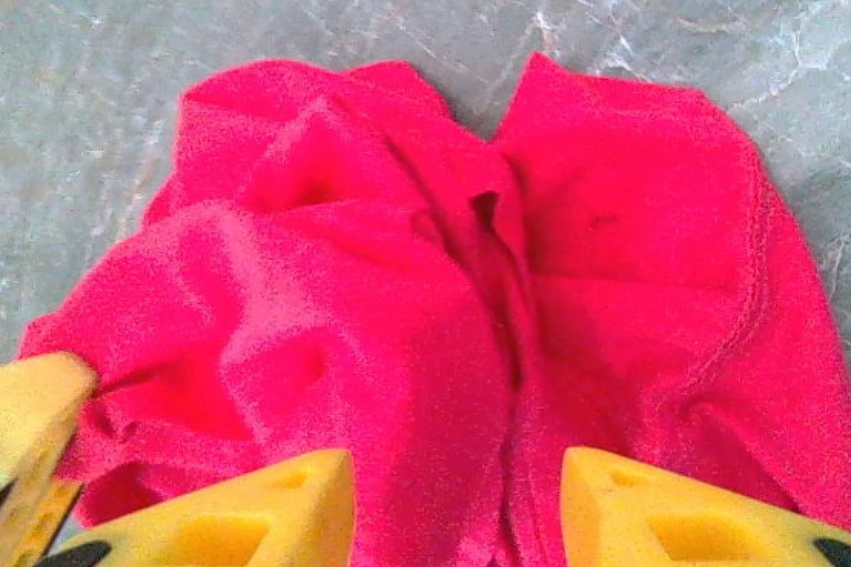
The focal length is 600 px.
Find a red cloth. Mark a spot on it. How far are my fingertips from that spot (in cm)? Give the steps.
Where the fingertips would meet: pixel (457, 476), depth ~ 9.3 cm
Red cloth: pixel (375, 281), depth ~ 14.4 cm
Ahead = object depth - fingertip depth = 14.4 - 9.3 = 5.1 cm
Right of the fingertips ~ -1.9 cm
Down from the fingertips ~ -2.8 cm
Total distance = sqrt(ahead**2 + right**2 + down**2) = sqrt(5.1**2 + (-1.9)**2 + (-2.8)**2) = 6.1 cm
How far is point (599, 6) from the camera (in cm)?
20.0
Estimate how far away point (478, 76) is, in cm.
22.6
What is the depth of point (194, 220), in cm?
16.5
